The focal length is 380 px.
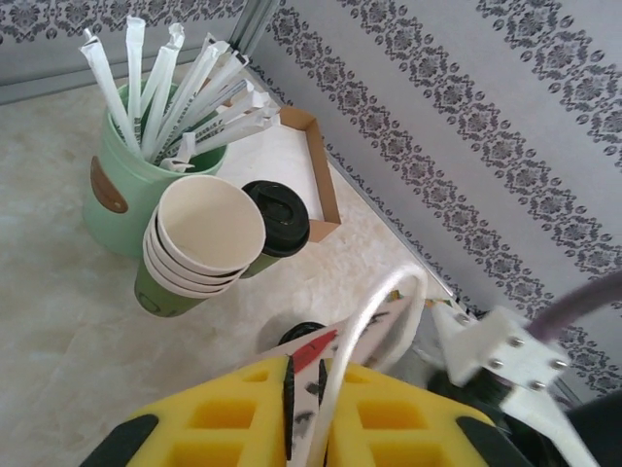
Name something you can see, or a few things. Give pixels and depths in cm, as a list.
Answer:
- stacked cups (194, 248): 33.9 cm
- worktop (58, 321): 35.0 cm

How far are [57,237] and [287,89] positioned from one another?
526 millimetres

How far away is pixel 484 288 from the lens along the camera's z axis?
2.455ft

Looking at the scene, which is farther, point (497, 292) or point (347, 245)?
point (497, 292)

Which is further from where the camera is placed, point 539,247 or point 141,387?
point 539,247

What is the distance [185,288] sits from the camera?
0.313m

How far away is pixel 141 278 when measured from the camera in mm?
347

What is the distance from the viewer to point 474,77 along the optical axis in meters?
0.581

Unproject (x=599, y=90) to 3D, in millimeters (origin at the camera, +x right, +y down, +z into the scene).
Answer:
(398, -197, 511)

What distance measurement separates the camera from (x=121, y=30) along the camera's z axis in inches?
20.51

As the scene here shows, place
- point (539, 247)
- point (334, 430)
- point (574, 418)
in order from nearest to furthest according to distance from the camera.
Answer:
point (334, 430) → point (574, 418) → point (539, 247)

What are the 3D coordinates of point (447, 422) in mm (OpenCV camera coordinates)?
(24, 31, 63)

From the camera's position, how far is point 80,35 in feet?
1.562

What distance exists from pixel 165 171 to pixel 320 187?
323 mm

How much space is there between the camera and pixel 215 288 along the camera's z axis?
1.043ft

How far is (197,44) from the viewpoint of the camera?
665 mm

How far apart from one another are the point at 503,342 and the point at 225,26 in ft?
2.431
